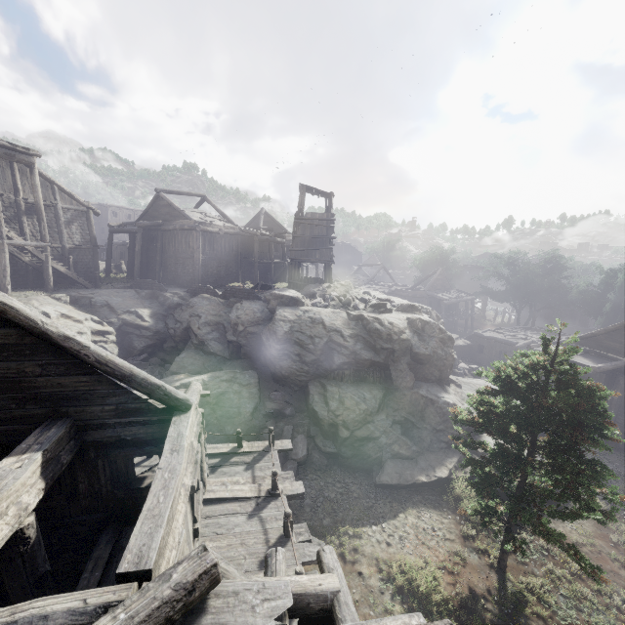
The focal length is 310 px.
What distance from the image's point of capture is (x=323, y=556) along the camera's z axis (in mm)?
4523

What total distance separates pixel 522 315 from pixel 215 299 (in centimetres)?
4904

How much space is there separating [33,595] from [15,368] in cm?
414

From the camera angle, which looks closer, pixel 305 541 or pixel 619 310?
pixel 305 541

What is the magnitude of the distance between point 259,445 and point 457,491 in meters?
8.68

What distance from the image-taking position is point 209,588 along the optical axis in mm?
3402

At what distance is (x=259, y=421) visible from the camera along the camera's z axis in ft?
51.8

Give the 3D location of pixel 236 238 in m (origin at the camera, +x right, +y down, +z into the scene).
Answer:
(-7.37, -7.18, 30.44)

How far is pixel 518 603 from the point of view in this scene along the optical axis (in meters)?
9.28

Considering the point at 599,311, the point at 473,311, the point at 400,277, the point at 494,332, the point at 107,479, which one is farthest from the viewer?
the point at 400,277

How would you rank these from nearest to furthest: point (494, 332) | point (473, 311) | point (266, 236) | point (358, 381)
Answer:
point (358, 381), point (266, 236), point (494, 332), point (473, 311)

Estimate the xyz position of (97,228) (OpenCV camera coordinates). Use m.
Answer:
(-35.19, -13.80, 51.06)

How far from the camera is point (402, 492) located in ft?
43.8

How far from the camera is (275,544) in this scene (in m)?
7.57

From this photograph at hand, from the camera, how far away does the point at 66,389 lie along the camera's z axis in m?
6.80

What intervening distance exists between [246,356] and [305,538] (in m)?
12.3

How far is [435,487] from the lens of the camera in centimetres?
1384

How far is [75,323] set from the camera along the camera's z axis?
59.3 feet

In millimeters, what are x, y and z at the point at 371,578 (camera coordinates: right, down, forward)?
(1827, 8230, 9664)

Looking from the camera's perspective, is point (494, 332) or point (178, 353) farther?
point (494, 332)

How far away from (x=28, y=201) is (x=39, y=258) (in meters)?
4.35

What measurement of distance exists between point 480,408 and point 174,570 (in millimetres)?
9800

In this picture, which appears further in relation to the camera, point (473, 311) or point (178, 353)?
point (473, 311)
